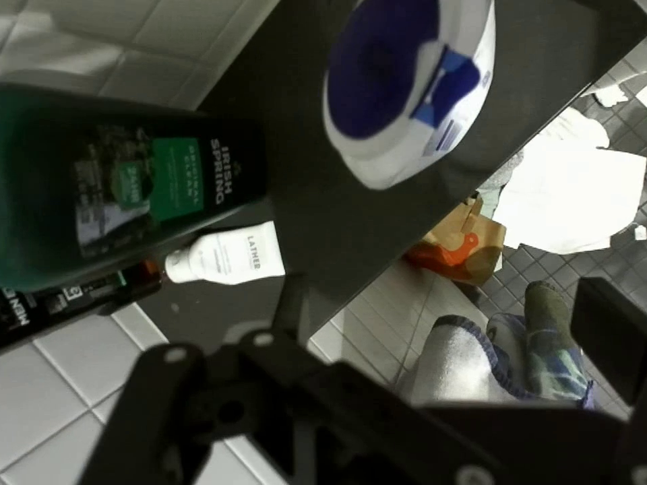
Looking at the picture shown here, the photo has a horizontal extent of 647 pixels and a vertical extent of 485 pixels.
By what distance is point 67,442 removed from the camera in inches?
14.21

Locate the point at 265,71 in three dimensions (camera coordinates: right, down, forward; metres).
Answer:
(-0.046, -0.136, 0.394)

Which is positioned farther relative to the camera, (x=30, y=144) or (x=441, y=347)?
(x=441, y=347)

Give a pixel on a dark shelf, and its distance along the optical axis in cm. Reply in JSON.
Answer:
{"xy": [339, 229], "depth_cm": 40.6}

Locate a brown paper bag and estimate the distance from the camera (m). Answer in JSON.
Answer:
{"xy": [467, 249], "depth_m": 1.038}

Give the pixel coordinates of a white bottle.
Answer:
(352, 155)

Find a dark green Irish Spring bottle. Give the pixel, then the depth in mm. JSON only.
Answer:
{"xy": [103, 182], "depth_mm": 235}

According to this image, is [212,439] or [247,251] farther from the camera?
[247,251]

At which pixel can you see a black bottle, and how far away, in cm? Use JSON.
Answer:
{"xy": [22, 310], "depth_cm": 34.6}

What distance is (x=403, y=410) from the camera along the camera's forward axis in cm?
8.5

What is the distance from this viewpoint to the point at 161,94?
1.215ft

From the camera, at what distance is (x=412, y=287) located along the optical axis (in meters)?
1.11

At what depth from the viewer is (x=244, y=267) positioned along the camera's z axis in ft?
1.42

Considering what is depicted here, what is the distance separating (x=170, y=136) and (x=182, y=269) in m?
0.18

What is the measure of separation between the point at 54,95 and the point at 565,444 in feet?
0.78

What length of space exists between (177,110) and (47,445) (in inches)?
9.65

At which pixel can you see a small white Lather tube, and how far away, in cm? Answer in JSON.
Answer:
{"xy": [230, 255], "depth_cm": 43.3}

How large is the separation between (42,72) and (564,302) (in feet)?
2.46

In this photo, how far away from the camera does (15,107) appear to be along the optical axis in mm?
205

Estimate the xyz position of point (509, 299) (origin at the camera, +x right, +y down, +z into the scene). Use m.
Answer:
(0.508, 0.155, 1.317)

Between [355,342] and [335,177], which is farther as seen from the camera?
[355,342]

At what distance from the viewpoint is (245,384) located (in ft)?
0.37

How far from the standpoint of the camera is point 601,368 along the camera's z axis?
139 mm
